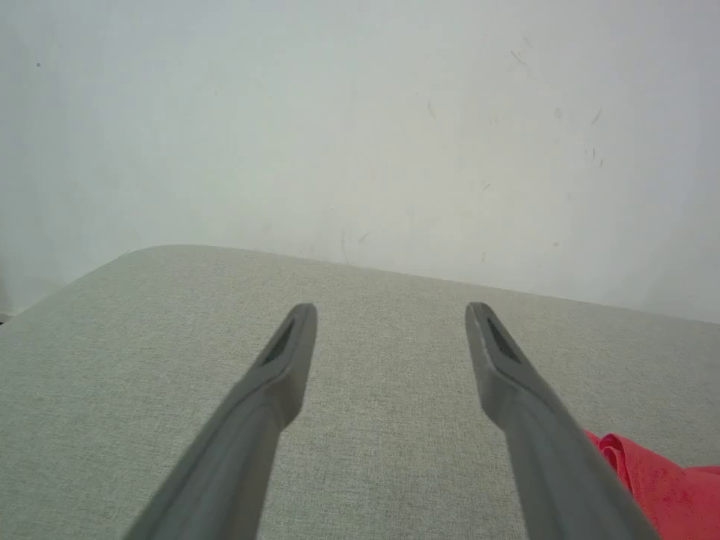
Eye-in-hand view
Q1. closer to camera: the point at (x=472, y=512) or the point at (x=450, y=148)?
[A] the point at (x=450, y=148) [B] the point at (x=472, y=512)
A1. B

Q2. hey which is further back, the point at (x=711, y=454) or the point at (x=630, y=190)
[A] the point at (x=711, y=454) [B] the point at (x=630, y=190)
A2. B

Q3. In this photo, does the point at (x=531, y=198) lie less than 40 cm from the point the shot was taken from?
[A] No [B] Yes
A3. A

Q4. What depth would a depth sensor at the camera report for the point at (x=661, y=36)?
[A] 69.1 cm [B] 46.8 cm [C] 101.9 cm [D] 150.4 cm
A4. B

Q5. Report the depth value at the point at (x=523, y=234).
[A] 96.3 cm [B] 146.3 cm [C] 41.7 cm [D] 63.4 cm
A5. D

Q6. Could you tell me how far apart the point at (x=472, y=512) and the point at (x=523, y=234) really are?
[A] 21.0 cm [B] 32.8 cm [C] 51.4 cm
A6. C

